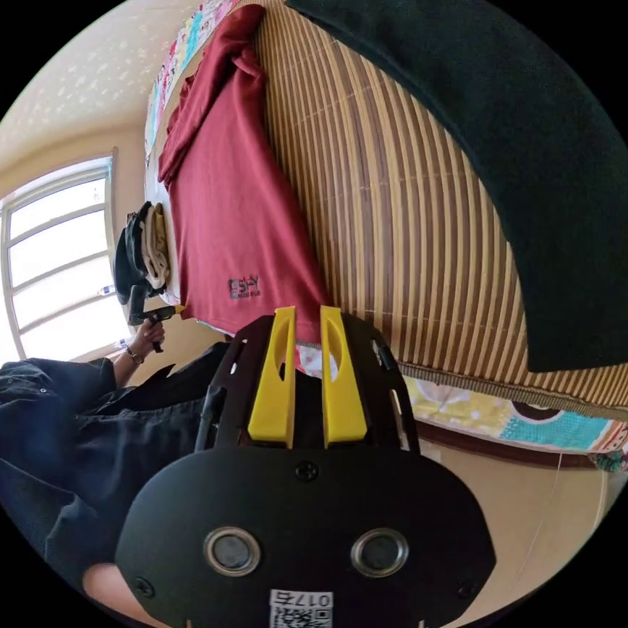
Q: Would you say point (x=153, y=209) sits under 30 centimetres away from the camera? Answer yes or no.
A: no
Q: Which is closest to the camera between point (x=358, y=418) and point (x=283, y=472)?
A: point (x=283, y=472)
Q: Out of point (x=359, y=426) and point (x=304, y=137), which one is the farther away?
A: point (x=304, y=137)
Q: quick q: point (x=357, y=303) under 27 centimetres from the cam? Answer yes or no.
A: yes
Q: If I'm looking through this camera, how far away is point (x=149, y=205), in cm?
A: 53.2 centimetres
